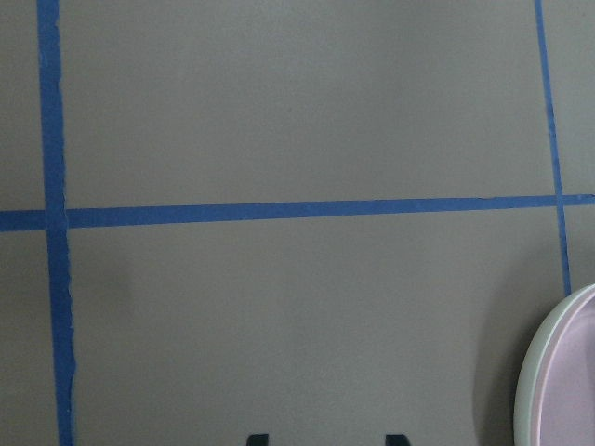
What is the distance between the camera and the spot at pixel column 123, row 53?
About 23.5cm.
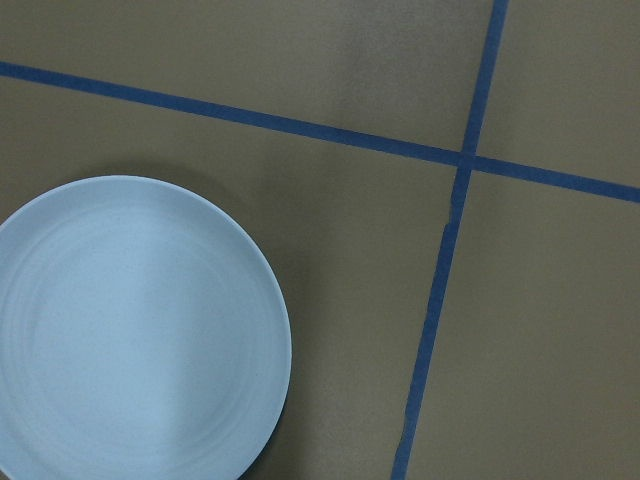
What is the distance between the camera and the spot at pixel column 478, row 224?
About 31.9cm.
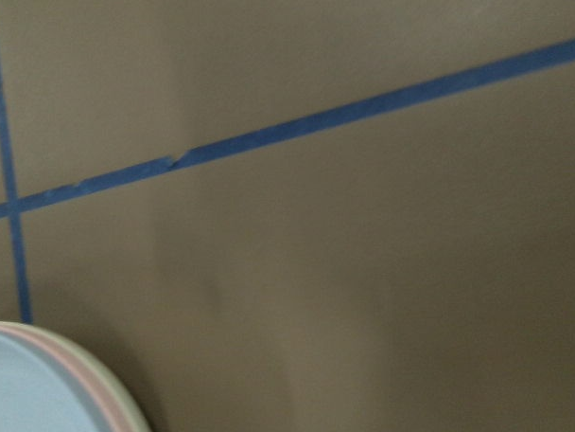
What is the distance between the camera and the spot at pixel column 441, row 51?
About 21.9cm.
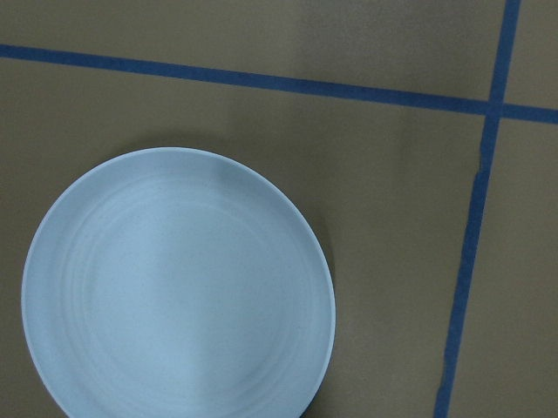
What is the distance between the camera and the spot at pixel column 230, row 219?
About 29.3cm.
